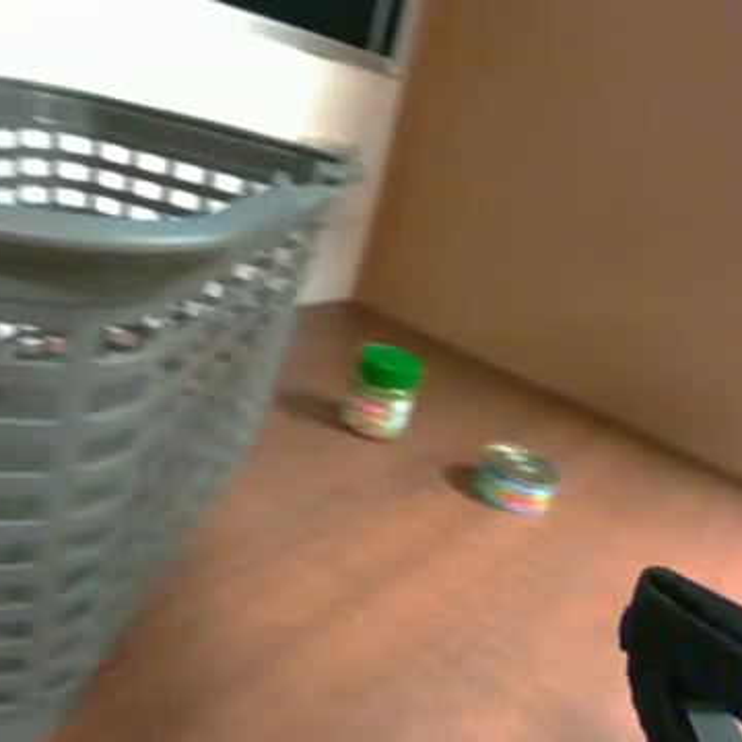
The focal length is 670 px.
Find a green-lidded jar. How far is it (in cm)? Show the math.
Pixel: (376, 411)
Endpoints: (369, 435), (396, 348)
Size in pixels = sqrt((396 - 369)^2 + (435 - 348)^2) = 91 px
Physical size ≈ 9.6 cm
Depth = focal length * physical size / size in pixels = 670 * 9.6 / 91 = 70.7 cm
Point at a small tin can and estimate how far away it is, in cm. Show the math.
Pixel: (514, 477)
Endpoints: (479, 466), (555, 492)
Size in pixels = sqrt((555 - 479)^2 + (492 - 466)^2) = 80 px
Physical size ≈ 7.4 cm
Depth = focal length * physical size / size in pixels = 670 * 7.4 / 80 = 62.0 cm
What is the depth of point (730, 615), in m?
0.070
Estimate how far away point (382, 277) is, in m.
1.163
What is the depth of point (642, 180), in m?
0.874
